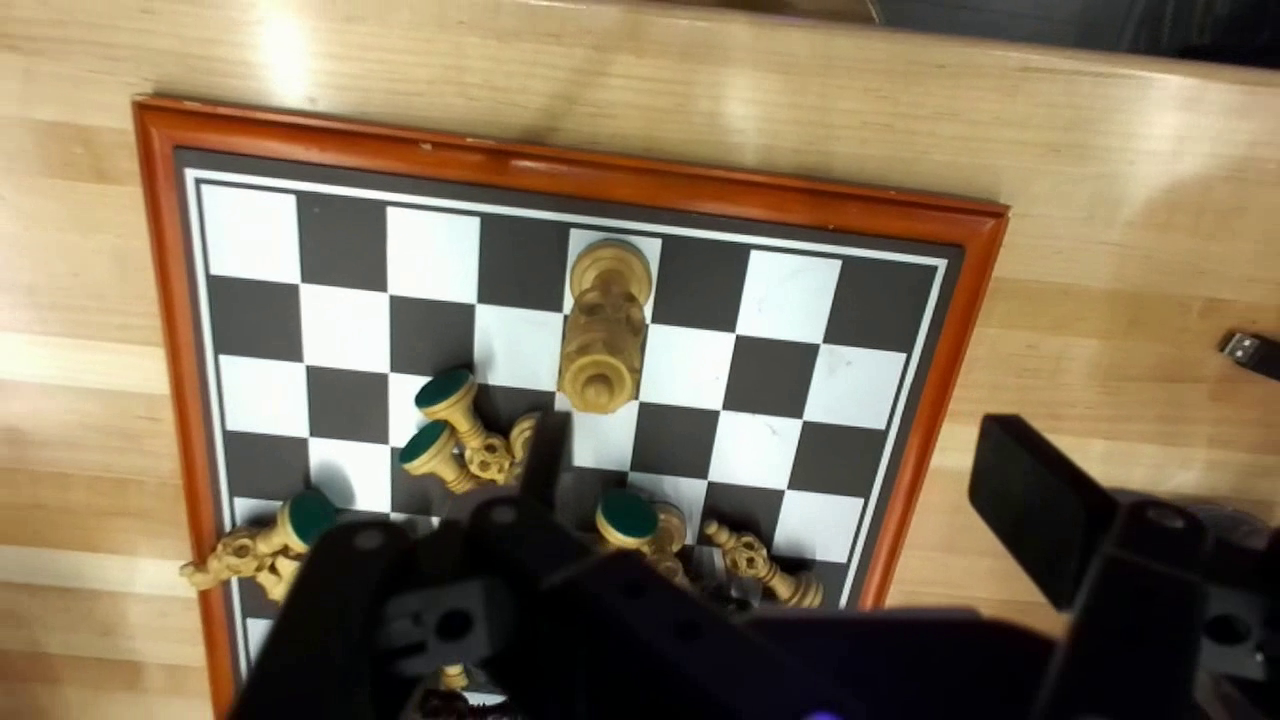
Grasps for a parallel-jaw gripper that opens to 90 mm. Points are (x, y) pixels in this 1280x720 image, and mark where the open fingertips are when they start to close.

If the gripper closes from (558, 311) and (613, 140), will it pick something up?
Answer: No

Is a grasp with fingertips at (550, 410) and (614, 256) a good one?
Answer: Yes

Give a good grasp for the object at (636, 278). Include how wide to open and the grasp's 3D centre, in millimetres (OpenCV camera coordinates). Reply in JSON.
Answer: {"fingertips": [[536, 319], [671, 347]], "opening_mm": 48, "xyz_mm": [-14, -10, 257]}

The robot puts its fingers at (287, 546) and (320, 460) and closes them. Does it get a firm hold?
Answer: No

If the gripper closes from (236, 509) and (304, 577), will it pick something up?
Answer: Yes

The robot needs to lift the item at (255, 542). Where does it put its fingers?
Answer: [[223, 506], [311, 586]]

